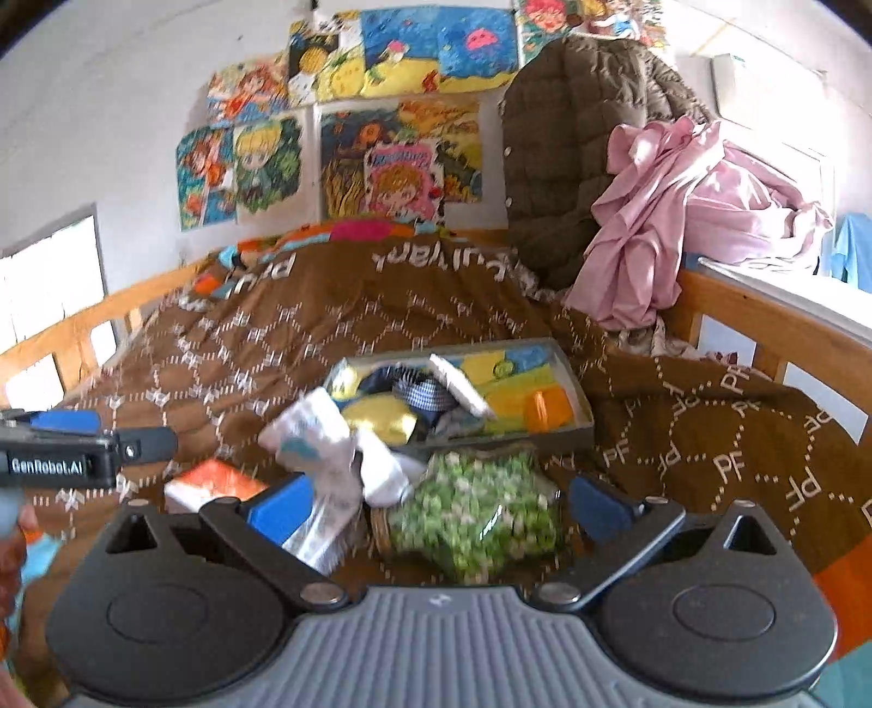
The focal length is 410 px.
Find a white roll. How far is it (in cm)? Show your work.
Location: (458, 382)
Endpoints: (430, 355), (488, 417)
Span in the image = √((488 - 430)² + (417 - 355)²) = 85 px
Physical span ≈ 9.6 cm
Distance = focal length · physical span / span in the image = 410 · 9.6 / 85 = 46.3 cm
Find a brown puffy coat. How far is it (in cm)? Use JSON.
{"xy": [567, 164], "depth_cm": 77.9}
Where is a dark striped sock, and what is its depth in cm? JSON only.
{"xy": [425, 390], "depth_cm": 42.8}
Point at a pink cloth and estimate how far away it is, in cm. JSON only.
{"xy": [682, 218], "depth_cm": 50.0}
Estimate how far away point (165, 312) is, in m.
0.790
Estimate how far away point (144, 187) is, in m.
1.105
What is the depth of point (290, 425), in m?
0.373
